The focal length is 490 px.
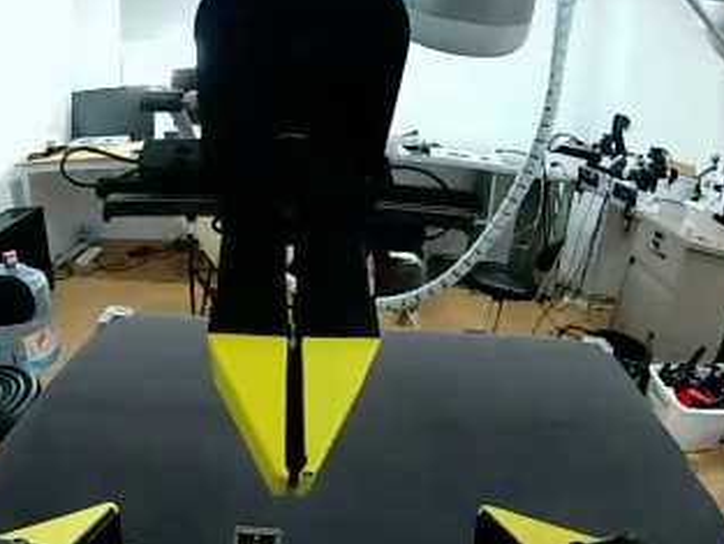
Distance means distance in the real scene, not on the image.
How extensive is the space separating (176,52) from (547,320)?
2698mm

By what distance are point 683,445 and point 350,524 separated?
176.1cm

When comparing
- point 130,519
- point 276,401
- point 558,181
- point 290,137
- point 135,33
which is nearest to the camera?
point 276,401

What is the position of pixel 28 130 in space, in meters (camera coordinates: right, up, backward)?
(-1.899, 0.907, -2.290)

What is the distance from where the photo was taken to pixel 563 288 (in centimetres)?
279.2

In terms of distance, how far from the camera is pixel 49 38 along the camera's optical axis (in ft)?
7.615

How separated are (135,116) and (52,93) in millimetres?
585

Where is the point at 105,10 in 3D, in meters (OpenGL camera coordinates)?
(-1.578, 1.784, -2.533)

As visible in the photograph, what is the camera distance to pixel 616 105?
2703mm

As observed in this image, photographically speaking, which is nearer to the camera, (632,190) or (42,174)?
(632,190)

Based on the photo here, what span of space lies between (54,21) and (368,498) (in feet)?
10.703

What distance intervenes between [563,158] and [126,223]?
8.965ft

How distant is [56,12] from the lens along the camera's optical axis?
7.615ft

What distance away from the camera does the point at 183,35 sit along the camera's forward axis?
265.1 cm

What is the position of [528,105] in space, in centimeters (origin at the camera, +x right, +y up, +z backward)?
(104.7, 104.5, -278.6)

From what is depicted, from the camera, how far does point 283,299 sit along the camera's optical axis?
136mm

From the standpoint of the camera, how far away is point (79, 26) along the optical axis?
2.548 meters

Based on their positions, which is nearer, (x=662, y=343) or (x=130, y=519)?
(x=130, y=519)

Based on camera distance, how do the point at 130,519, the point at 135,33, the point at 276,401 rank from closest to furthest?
the point at 276,401, the point at 130,519, the point at 135,33

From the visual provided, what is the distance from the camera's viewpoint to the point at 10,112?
2094 mm

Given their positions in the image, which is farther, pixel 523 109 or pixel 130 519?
pixel 523 109

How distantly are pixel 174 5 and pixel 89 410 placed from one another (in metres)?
2.966

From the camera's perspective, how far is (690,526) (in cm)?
32.3
